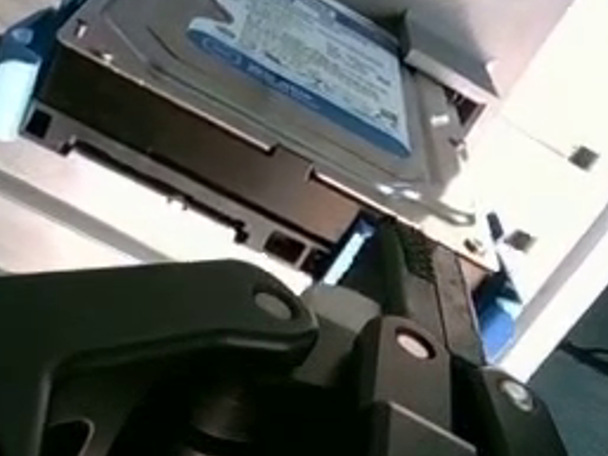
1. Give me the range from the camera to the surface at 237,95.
19.8 centimeters
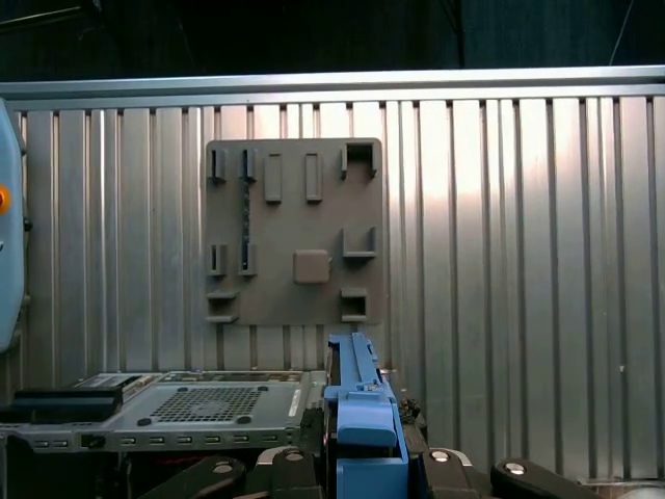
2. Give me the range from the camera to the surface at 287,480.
9.7 centimeters
